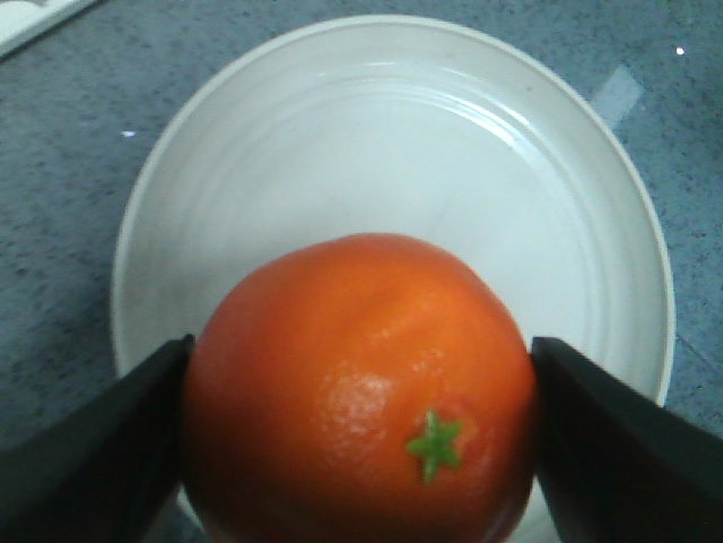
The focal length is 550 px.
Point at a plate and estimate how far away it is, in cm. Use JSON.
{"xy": [418, 127], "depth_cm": 22.8}
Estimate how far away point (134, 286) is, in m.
0.176
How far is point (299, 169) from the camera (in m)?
0.213
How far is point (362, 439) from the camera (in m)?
0.079
